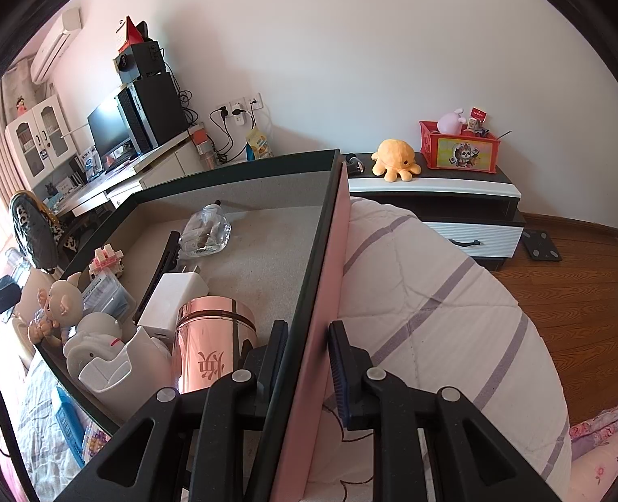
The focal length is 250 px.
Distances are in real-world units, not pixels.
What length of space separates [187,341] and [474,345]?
0.491 ft

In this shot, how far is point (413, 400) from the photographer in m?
0.065

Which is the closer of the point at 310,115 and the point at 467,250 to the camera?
the point at 467,250

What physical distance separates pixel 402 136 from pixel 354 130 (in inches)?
9.17

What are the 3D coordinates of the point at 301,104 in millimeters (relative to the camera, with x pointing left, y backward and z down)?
(35, -1038, -698)

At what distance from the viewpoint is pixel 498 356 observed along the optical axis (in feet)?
0.324

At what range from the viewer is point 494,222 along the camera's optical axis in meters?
0.797

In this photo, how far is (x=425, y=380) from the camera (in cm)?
10.4

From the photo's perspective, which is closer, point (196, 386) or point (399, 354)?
point (196, 386)

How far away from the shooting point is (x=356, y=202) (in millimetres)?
243

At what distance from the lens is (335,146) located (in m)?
1.157

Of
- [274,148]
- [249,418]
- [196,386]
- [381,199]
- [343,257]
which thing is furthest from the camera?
[274,148]

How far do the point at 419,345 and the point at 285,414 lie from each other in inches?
3.45

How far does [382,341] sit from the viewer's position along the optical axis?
12.7 cm

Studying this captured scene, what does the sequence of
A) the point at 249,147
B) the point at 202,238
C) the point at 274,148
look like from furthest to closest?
the point at 274,148 → the point at 249,147 → the point at 202,238

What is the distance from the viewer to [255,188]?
0.240 metres

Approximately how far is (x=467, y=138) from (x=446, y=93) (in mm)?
272

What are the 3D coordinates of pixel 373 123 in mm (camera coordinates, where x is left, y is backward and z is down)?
(-301, -1036, -604)

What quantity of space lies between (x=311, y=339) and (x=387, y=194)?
0.872m

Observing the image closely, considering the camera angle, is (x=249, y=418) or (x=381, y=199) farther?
(x=381, y=199)

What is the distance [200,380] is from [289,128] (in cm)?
124.4

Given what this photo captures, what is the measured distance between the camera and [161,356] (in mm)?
100

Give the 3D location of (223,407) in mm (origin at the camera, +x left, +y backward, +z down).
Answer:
(25, -58, 45)
